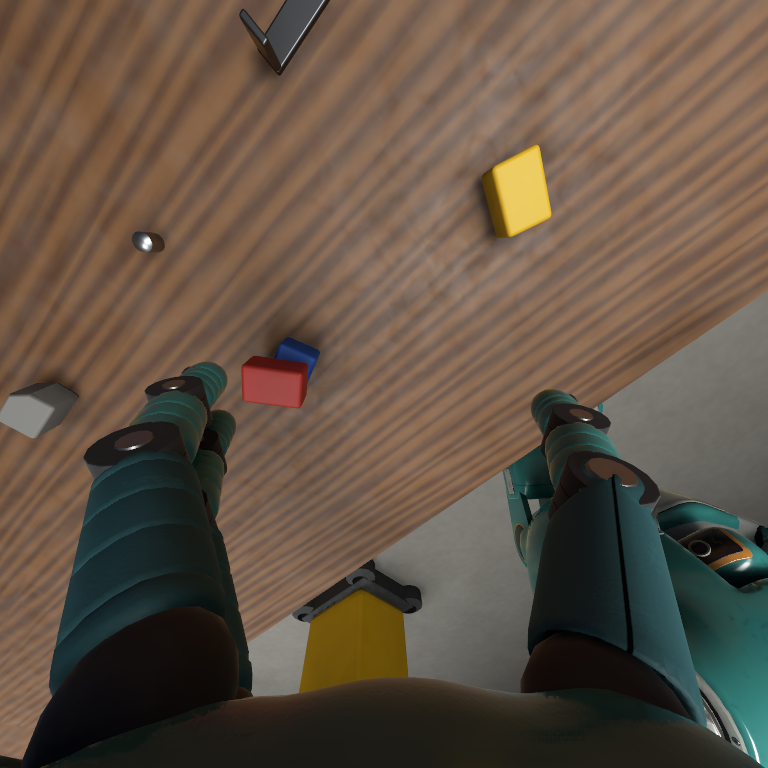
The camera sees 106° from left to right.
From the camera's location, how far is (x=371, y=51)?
0.235 meters

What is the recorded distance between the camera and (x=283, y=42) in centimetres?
22.7

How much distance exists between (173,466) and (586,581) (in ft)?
0.272

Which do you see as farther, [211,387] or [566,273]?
[566,273]

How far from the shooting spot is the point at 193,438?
80 mm

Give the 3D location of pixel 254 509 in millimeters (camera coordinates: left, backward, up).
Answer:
(200, -443, -194)

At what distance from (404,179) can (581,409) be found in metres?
0.267

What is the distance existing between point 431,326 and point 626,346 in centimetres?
24.3

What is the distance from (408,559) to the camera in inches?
71.65

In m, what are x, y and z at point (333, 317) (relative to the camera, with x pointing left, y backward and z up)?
(0.057, -0.324, 0.075)

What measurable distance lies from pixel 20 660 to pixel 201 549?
1.069 meters

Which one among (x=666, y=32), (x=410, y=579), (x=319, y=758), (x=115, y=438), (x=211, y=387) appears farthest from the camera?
(x=410, y=579)

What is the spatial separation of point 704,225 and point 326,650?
2201mm

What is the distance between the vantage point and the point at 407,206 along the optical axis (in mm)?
281

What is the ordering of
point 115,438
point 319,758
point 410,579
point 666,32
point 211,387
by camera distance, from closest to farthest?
point 319,758, point 115,438, point 211,387, point 666,32, point 410,579

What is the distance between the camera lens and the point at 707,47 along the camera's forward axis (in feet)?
0.789

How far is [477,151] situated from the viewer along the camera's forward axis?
0.265 meters

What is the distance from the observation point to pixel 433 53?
0.236 metres

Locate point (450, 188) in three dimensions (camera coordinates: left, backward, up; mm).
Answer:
(-64, -276, 188)

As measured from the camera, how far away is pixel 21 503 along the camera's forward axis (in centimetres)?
42.3

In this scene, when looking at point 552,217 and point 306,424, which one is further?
point 306,424

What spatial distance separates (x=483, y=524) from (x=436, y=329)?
5.659 feet
